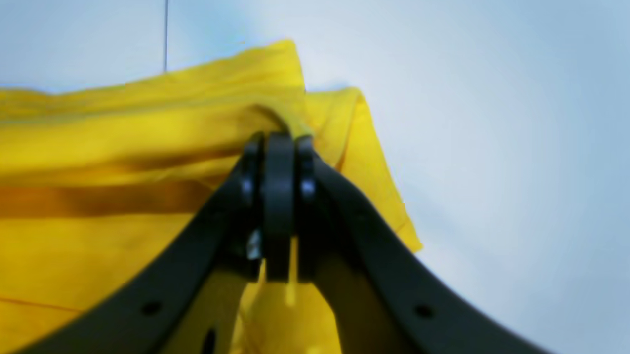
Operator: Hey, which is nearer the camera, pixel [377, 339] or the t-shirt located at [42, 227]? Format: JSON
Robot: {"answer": "pixel [377, 339]"}
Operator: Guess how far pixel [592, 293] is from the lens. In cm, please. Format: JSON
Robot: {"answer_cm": 18.7}
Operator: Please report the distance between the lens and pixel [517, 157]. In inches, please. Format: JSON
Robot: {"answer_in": 7.6}
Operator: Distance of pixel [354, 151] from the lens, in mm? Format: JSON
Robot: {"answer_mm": 178}
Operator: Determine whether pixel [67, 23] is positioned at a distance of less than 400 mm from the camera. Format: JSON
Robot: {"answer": true}
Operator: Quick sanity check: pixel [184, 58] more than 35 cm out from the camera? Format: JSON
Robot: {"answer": false}
